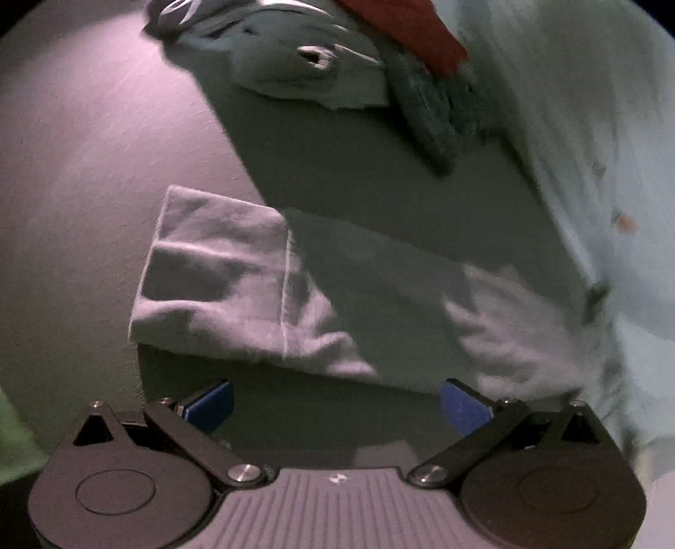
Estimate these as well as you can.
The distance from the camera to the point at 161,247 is 14.4 centimetres.
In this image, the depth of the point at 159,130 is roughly 16.9 centimetres.
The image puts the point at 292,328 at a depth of 17.6 centimetres.
